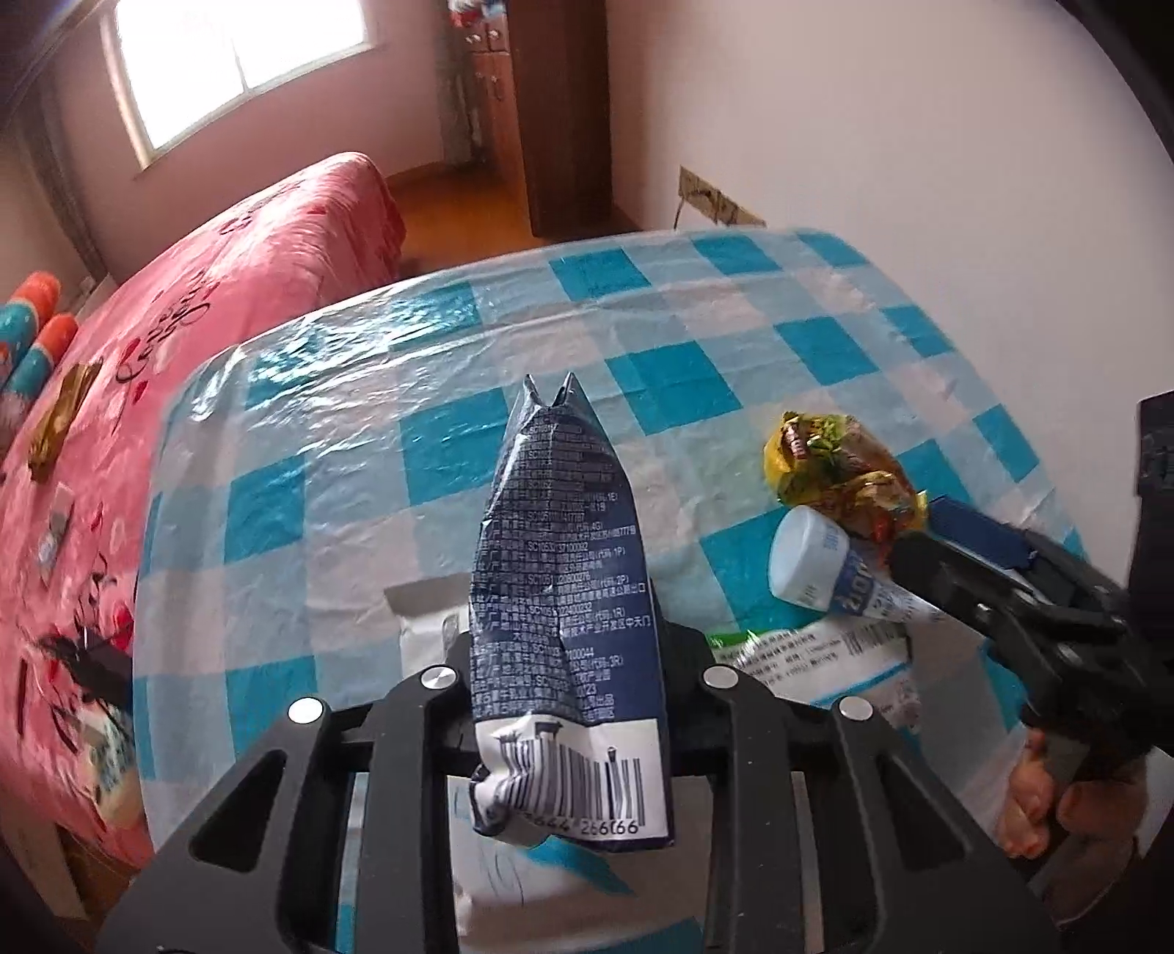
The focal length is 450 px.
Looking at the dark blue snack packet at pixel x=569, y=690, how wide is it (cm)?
3 centimeters.
